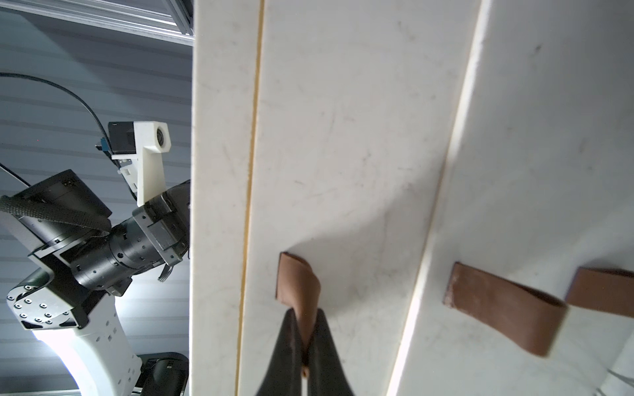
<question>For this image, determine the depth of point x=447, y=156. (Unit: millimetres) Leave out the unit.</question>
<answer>82</answer>
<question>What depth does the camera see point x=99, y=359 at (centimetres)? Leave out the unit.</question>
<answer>29.7</answer>
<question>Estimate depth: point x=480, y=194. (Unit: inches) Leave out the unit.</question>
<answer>3.4</answer>
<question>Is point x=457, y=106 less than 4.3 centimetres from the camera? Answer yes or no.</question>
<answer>No.</answer>
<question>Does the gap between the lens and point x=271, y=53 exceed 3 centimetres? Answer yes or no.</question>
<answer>Yes.</answer>
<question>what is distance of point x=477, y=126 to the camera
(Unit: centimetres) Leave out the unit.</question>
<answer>8.0</answer>
